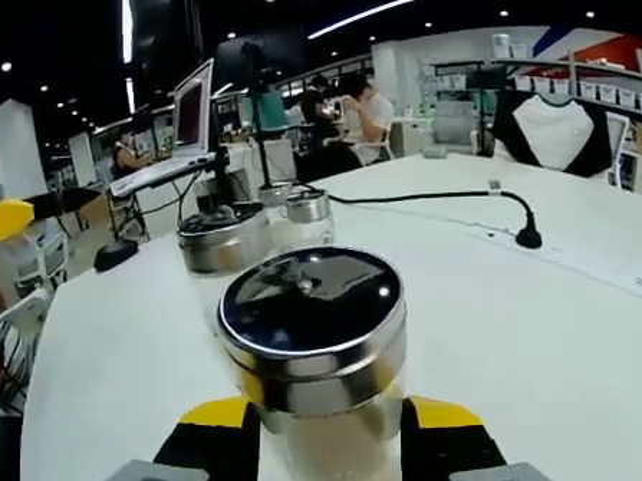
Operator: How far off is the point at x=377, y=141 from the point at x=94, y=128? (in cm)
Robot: 528.7 cm
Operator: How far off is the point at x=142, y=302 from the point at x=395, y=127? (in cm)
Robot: 321.7 cm
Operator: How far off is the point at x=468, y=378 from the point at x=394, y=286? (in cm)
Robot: 14.5 cm
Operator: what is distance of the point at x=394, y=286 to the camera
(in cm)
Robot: 7.9 cm
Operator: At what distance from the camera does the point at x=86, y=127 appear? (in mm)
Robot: 4062 mm
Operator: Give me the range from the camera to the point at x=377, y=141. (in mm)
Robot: 2057 mm
